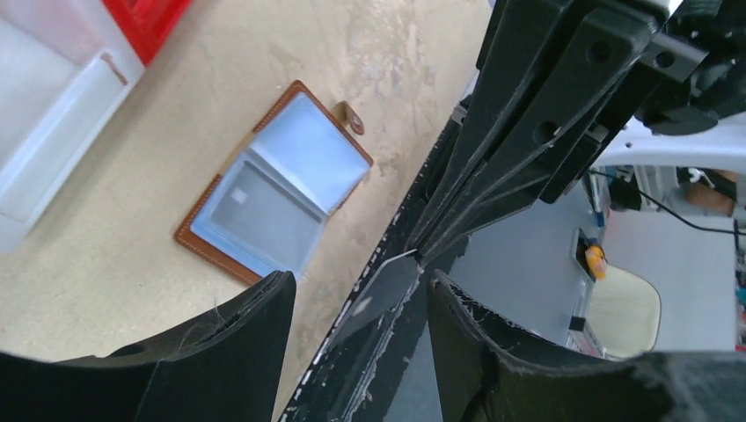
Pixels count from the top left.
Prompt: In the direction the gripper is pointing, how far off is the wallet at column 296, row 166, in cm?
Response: 15.9

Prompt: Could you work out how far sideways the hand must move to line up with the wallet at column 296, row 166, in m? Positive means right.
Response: -0.060

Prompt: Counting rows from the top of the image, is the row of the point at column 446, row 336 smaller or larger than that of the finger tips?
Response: larger

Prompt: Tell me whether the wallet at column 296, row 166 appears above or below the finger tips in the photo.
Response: above

